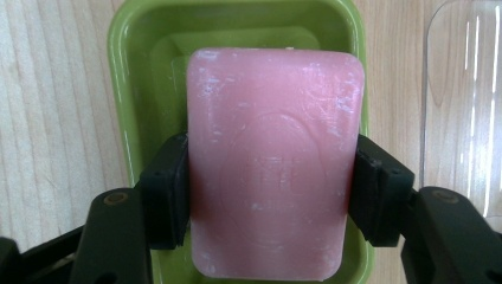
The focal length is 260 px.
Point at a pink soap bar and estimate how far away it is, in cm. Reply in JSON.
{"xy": [276, 97], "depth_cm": 6.7}
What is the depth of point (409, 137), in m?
0.147
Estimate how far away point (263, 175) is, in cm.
7.2
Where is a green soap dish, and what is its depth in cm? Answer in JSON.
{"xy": [161, 28], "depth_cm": 9.5}
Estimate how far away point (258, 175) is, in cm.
7.2
